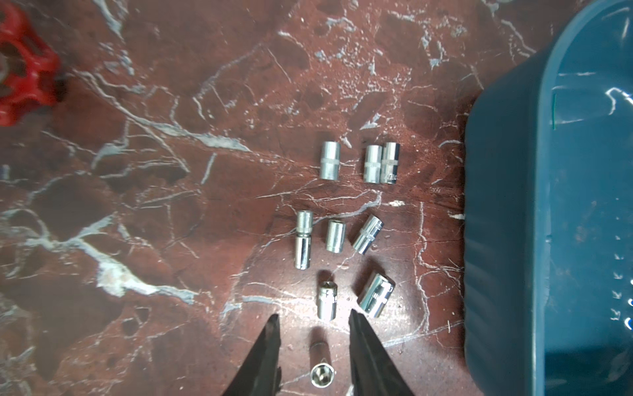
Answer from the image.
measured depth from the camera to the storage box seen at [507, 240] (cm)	11.6
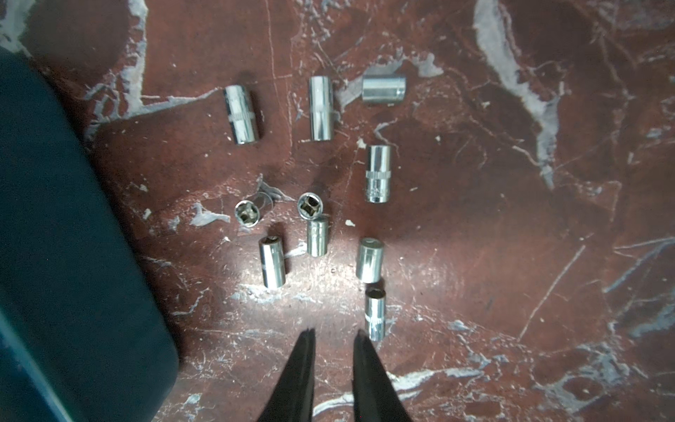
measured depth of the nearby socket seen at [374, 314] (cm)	13.3
